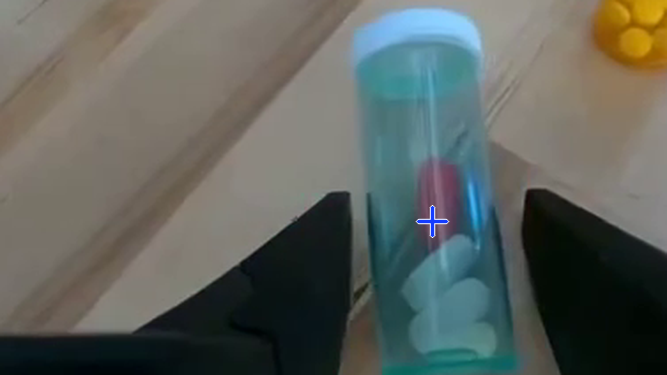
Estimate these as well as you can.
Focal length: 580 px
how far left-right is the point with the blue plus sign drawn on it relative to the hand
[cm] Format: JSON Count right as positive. {"right_cm": -0.4}
